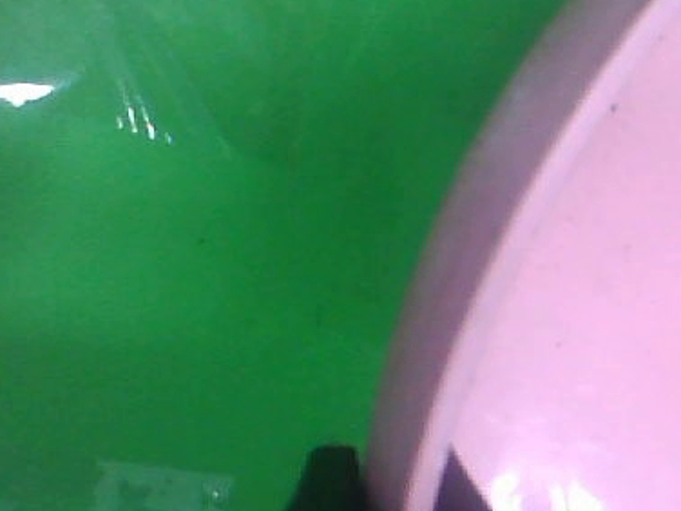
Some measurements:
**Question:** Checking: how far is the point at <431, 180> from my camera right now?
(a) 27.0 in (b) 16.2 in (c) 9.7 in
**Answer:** c

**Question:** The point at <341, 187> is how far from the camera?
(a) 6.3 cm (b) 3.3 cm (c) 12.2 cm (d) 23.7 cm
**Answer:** d

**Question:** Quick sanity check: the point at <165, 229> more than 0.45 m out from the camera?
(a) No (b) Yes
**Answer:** a

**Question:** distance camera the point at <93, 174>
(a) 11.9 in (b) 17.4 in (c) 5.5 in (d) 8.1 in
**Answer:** d

